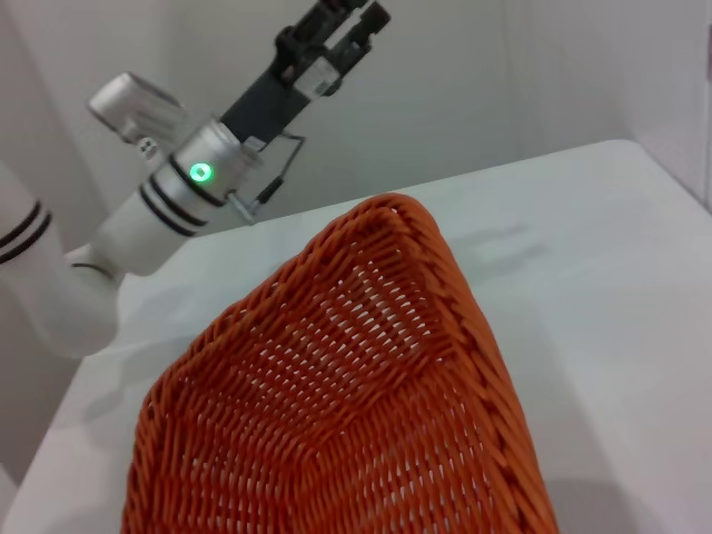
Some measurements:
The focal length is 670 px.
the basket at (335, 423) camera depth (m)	0.506
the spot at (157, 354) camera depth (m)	0.657
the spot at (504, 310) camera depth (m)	0.589
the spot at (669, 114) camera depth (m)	0.694
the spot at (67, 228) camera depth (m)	1.006
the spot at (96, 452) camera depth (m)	0.559
